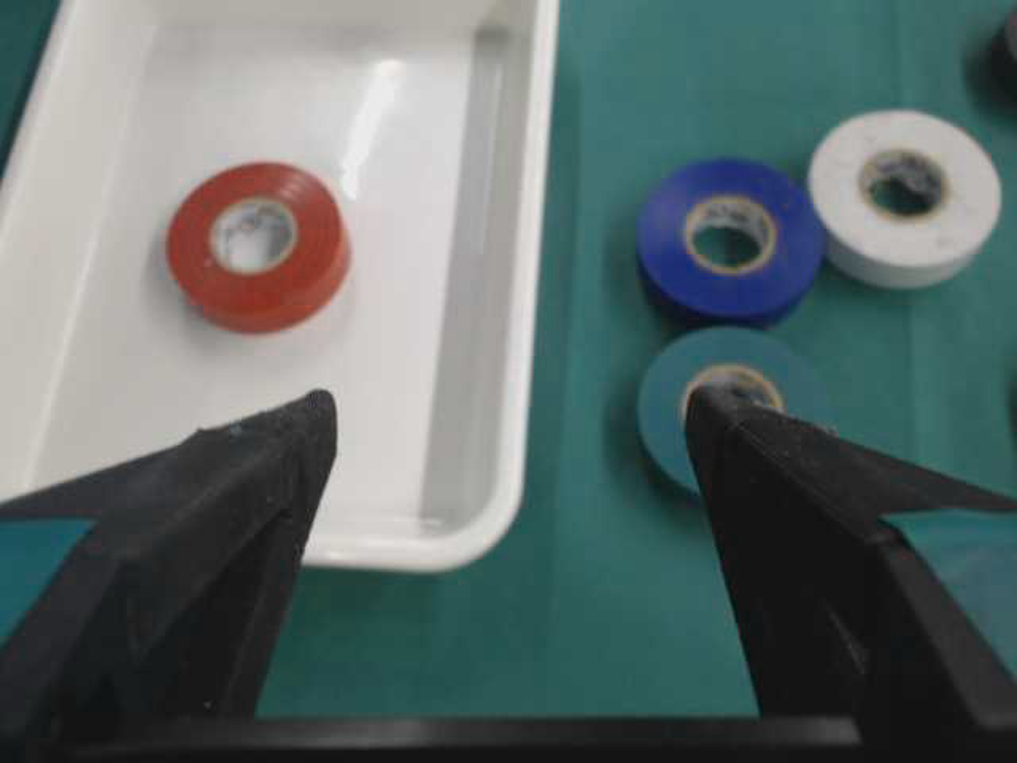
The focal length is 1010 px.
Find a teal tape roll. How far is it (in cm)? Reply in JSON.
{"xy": [747, 361], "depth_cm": 39.3}
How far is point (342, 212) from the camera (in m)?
0.45
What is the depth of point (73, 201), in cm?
44.8
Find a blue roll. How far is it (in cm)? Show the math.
Position in the image: (747, 197)
Edges: (639, 240), (825, 245)
Span in the image = √((825 − 639)² + (245 − 240)²) = 186 px
Physical span ≈ 7.5 cm
Depth = focal length × physical span / span in the image = 1010 × 7.5 / 186 = 40.7 cm
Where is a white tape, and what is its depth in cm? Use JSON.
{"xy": [892, 250], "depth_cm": 40.7}
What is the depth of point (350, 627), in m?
0.38
